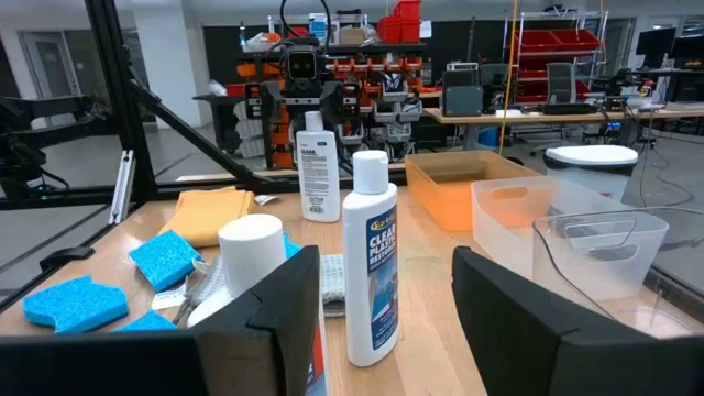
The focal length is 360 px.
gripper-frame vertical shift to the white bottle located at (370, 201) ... 0.035 meters down
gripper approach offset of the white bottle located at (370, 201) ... 0.145 meters
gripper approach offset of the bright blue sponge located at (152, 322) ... 0.178 meters
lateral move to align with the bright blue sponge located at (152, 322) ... 0.204 meters to the left
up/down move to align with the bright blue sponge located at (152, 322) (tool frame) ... 0.171 meters down
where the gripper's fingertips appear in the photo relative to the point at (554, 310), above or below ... above
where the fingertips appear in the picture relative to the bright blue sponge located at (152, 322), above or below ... above
